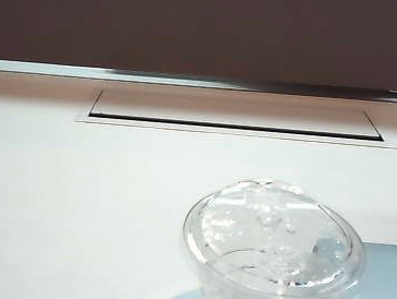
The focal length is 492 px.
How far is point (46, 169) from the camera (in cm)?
52.3
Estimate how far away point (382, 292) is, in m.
0.357
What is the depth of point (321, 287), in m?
0.230
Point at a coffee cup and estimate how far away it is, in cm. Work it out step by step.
Position in the image: (271, 287)
Edges: (200, 282), (358, 282)
Size in pixels = 358 - 200 = 158 px
Actual size: about 7.5 cm
Depth = focal length * actual size / size in pixels = 492 * 7.5 / 158 = 23.4 cm
